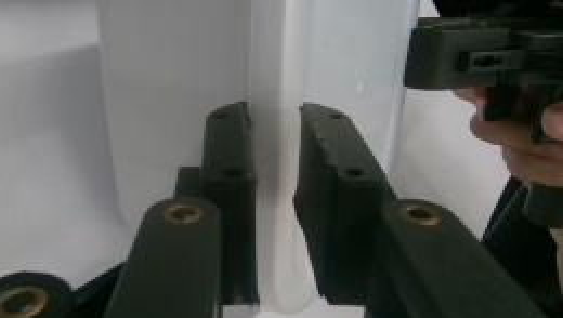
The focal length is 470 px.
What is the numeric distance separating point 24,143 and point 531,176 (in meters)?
0.238

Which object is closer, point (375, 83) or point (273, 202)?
point (273, 202)

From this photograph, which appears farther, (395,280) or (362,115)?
(362,115)

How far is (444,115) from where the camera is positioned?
0.455 meters

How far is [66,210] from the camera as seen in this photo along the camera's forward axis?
0.151 m

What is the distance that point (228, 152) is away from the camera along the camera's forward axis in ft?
0.295

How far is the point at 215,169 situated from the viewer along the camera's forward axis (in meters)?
0.083

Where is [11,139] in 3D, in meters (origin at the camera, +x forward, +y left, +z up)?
(0.145, 0.087, 0.006)

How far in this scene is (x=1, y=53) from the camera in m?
0.151

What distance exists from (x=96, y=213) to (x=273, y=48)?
92 millimetres

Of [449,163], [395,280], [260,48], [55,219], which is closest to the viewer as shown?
[395,280]

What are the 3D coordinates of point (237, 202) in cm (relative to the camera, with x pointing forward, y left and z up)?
(8.2, 0.8, -0.8)

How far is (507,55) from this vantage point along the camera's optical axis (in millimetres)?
193

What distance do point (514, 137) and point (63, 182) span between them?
0.687 feet

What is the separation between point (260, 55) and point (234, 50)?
11mm

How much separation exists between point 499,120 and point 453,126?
232 mm

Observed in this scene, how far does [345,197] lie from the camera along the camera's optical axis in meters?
0.082

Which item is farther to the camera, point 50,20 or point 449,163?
point 449,163

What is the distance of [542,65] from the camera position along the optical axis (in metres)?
0.191

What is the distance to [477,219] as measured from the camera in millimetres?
427

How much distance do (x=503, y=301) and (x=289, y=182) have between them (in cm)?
7.1

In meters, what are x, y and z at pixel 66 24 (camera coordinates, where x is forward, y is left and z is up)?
(0.174, 0.083, 0.052)

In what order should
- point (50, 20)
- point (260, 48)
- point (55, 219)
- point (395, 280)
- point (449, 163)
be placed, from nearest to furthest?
point (395, 280), point (260, 48), point (55, 219), point (50, 20), point (449, 163)
